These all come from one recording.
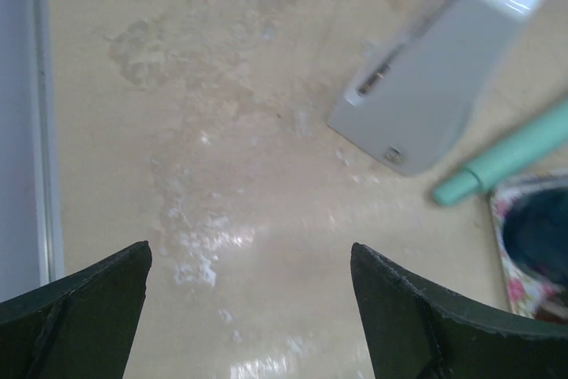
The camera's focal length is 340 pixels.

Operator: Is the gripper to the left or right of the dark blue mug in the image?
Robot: left
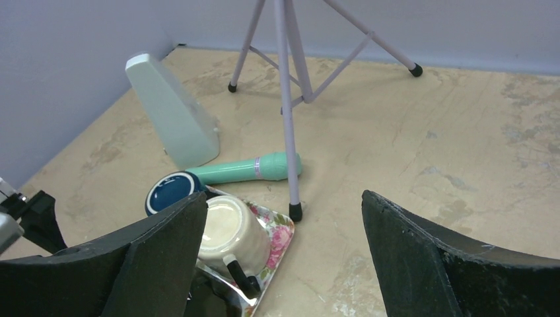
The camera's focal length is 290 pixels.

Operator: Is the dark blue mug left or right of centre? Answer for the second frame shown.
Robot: left
